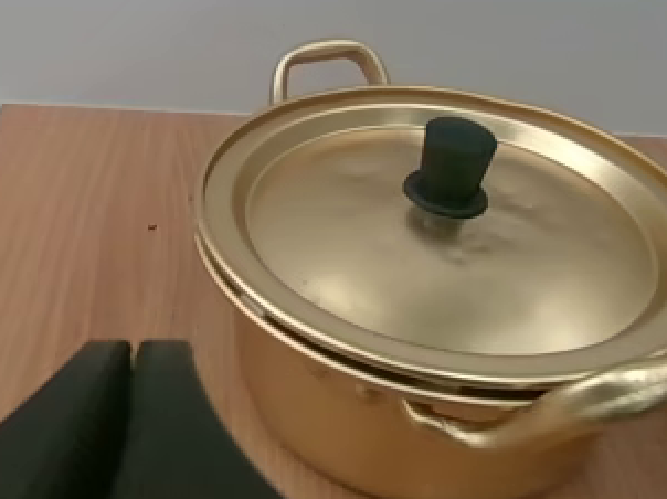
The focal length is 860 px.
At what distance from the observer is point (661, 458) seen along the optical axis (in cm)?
31.6

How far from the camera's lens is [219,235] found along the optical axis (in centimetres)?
27.1

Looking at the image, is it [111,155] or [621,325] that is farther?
[111,155]

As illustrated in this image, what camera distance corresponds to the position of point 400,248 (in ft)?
0.888

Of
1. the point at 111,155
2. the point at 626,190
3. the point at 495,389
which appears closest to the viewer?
the point at 495,389

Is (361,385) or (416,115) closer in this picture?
(361,385)

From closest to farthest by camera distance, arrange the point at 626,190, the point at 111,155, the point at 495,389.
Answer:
the point at 495,389 → the point at 626,190 → the point at 111,155

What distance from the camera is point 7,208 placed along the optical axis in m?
0.395

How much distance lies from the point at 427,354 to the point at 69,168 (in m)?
0.260

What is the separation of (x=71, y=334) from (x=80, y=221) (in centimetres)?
7.8

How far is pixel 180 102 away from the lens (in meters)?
0.484

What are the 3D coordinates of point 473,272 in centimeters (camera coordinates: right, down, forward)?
(4.1, 0.6, 26.5)

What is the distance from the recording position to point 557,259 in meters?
0.277

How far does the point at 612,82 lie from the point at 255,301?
0.324 m

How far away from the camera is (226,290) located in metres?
0.256

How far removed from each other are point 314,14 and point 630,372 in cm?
29.9

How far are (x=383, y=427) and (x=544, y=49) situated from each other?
297 millimetres

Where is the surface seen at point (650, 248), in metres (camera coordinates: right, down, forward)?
(0.102, -0.001, 0.293)

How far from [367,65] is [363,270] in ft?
0.436

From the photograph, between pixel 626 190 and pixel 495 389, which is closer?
pixel 495 389

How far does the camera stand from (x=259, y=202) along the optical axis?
0.295 meters

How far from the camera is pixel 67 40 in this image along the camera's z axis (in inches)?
17.97

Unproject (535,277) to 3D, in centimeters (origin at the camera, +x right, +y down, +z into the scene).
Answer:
(5.9, 0.8, 26.8)
